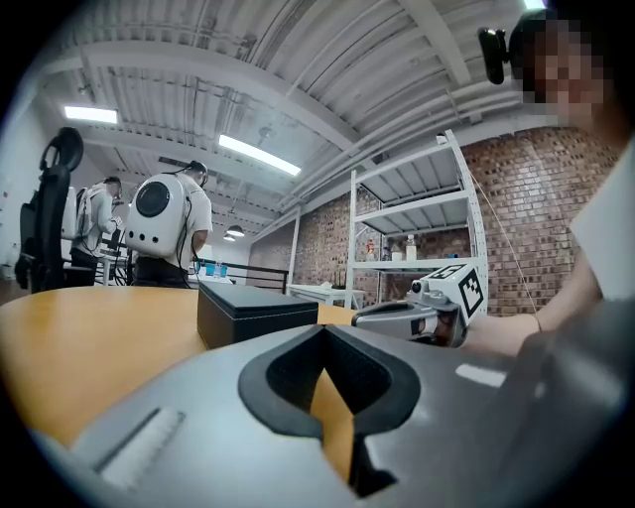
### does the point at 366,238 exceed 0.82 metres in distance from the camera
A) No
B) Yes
B

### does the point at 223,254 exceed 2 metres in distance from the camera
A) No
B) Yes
B

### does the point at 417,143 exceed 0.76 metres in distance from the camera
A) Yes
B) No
A

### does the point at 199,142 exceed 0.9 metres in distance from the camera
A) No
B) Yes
B

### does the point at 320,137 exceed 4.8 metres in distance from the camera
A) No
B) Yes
A

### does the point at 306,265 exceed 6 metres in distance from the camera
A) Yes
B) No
B

